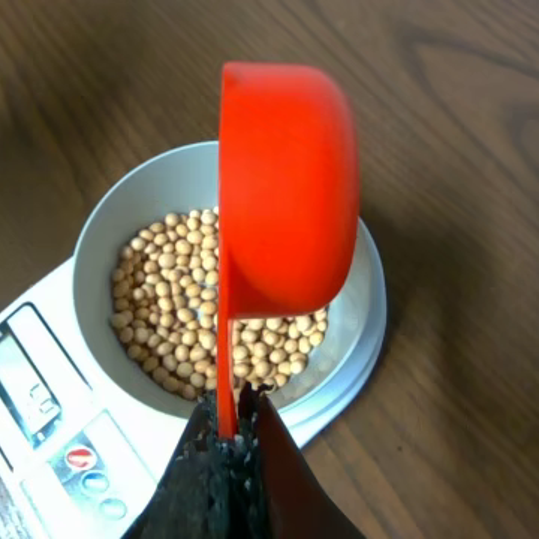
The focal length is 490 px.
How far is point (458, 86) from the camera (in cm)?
31.8
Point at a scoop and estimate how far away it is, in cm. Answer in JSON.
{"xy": [286, 134], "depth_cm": 9.9}
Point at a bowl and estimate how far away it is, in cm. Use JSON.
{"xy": [169, 186], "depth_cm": 22.6}
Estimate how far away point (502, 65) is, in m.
0.322
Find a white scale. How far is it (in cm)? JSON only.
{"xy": [80, 443], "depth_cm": 23.6}
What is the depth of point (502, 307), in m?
0.264
